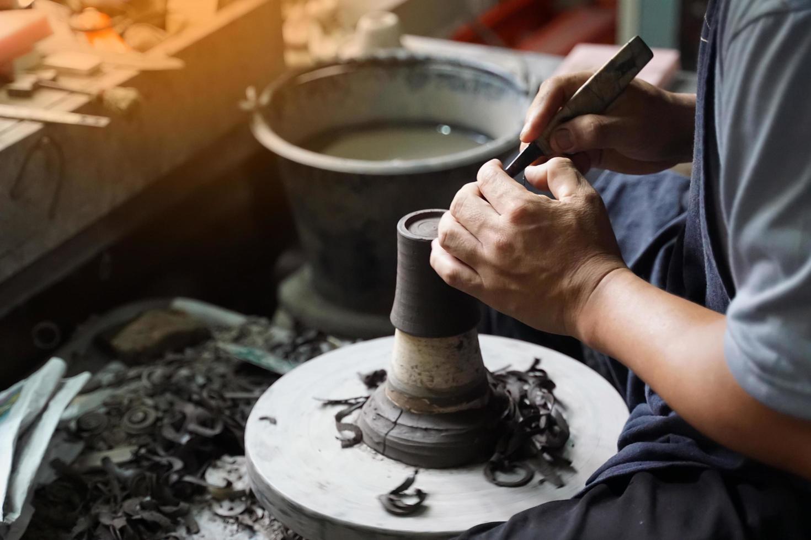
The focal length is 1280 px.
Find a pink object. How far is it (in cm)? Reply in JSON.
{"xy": [605, 53], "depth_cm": 156.4}
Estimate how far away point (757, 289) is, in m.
0.80
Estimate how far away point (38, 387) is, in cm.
110.0
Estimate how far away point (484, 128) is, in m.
1.45
